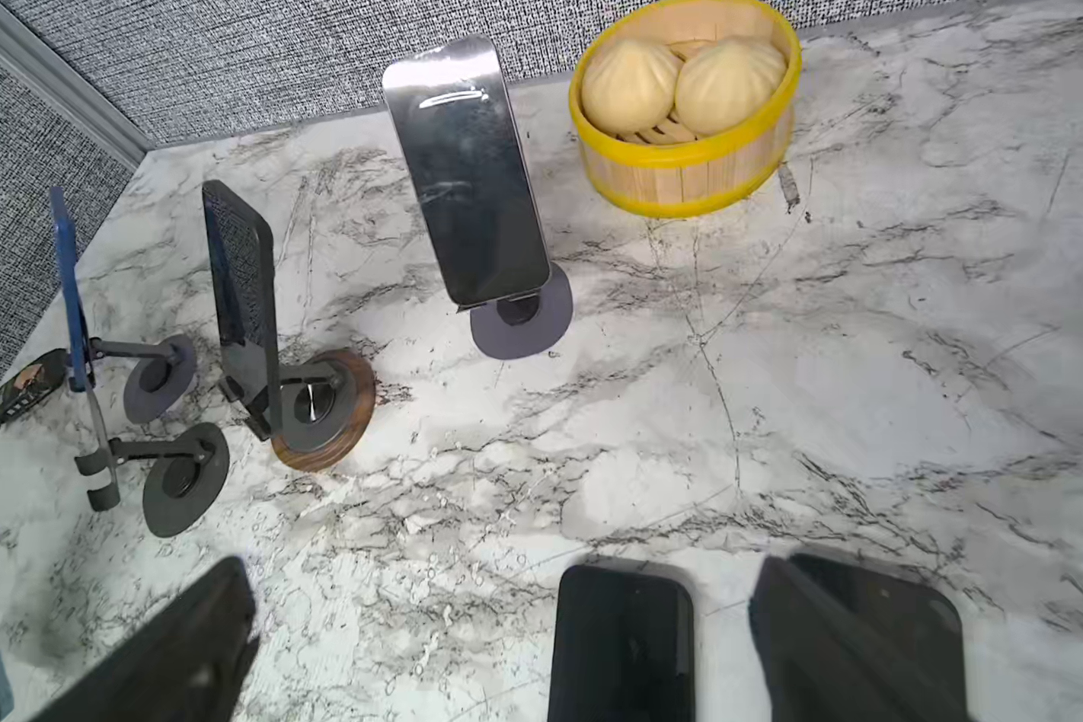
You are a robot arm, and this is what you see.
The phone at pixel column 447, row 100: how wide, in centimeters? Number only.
7.0
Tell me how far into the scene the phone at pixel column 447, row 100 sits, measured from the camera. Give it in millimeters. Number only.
303
